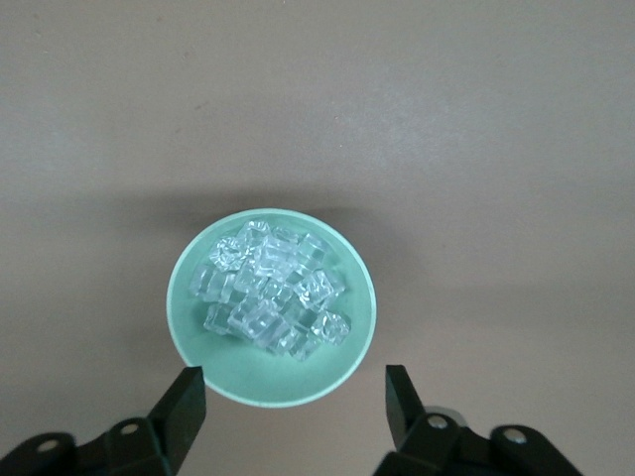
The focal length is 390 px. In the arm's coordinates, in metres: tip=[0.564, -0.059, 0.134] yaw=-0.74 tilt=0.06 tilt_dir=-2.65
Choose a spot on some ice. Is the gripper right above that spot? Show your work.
Ice: at (331, 327)
Where the gripper would land: (306, 295)
Gap right in the image ≈ 0.018 m
Gap up in the image ≈ -0.024 m
Image right, in the arm's axes = (cos(yaw), sin(yaw)) = (cos(-0.74), sin(-0.74)) = (0.738, -0.674)
Image up, in the arm's axes = (-sin(yaw), cos(yaw)) = (0.674, 0.738)
Move = gap right * image right + gap up * image up = 0.018 * (0.738, -0.674) + (-0.024) * (0.674, 0.738) = (-0.003, -0.030) m
Target = tip + move = (0.564, -0.059) + (-0.003, -0.030) = (0.561, -0.089) m
Length of the move = sqrt((-0.003)^2 + (-0.030)^2) = 0.030 m
Lined up (within 0.02 m)? 0.030 >= 0.02, so no
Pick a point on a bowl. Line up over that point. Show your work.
Bowl: at (256, 377)
Where the gripper would land: (306, 295)
Gap right in the image ≈ -0.037 m
Gap up in the image ≈ -0.061 m
Image right, in the arm's axes = (cos(yaw), sin(yaw)) = (cos(-0.74), sin(-0.74)) = (0.738, -0.674)
Image up, in the arm's axes = (-sin(yaw), cos(yaw)) = (0.674, 0.738)
Move = gap right * image right + gap up * image up = -0.037 * (0.738, -0.674) + (-0.061) * (0.674, 0.738) = (-0.068, -0.020) m
Target = tip + move = (0.564, -0.059) + (-0.068, -0.020) = (0.496, -0.079) m
Length of the move = sqrt((-0.068)^2 + (-0.020)^2) = 0.071 m
Already lined up (within 0.02 m)? 0.071 >= 0.02, so no
